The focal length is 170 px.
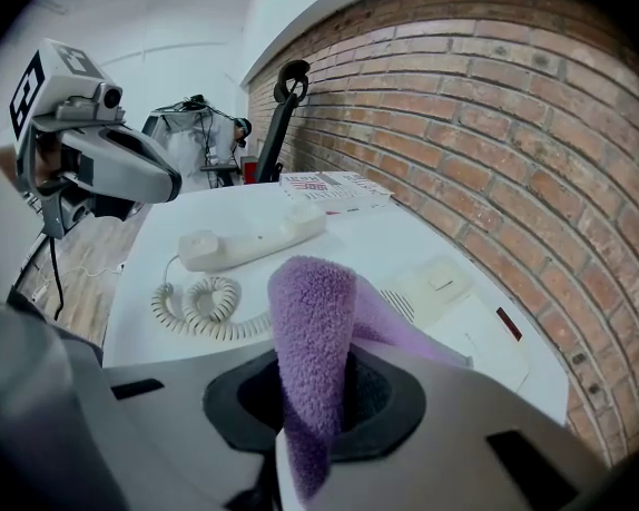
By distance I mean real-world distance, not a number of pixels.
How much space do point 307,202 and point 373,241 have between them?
143 millimetres

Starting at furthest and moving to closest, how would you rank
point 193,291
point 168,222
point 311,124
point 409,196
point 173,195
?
point 311,124 → point 409,196 → point 168,222 → point 193,291 → point 173,195

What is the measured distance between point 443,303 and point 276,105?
157.4cm

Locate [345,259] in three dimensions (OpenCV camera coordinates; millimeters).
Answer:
(38, 7, 245)

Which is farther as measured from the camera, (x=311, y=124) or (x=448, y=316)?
(x=311, y=124)

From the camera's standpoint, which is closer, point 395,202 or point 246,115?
point 395,202

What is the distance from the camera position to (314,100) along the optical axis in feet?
2.097

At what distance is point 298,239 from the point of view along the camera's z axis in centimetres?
24.3

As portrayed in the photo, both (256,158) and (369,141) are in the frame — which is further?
(256,158)

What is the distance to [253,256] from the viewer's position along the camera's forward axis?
0.209m

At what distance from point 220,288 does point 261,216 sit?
17.7cm

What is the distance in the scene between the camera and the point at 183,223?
0.841ft

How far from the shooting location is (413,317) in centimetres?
12.7

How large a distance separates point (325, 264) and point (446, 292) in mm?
140

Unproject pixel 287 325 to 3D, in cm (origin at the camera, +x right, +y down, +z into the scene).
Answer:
(-1.3, 2.9, 6.7)

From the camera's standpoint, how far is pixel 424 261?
0.274 m

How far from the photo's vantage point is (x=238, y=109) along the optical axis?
1.991m

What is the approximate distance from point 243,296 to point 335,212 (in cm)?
25.4

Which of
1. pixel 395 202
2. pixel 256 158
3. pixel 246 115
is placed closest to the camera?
pixel 395 202

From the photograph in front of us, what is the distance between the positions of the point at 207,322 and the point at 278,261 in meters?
0.117

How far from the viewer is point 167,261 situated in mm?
192

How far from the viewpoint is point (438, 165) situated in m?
0.319

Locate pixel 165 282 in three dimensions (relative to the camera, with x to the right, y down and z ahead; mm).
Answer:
(-167, 30, 143)
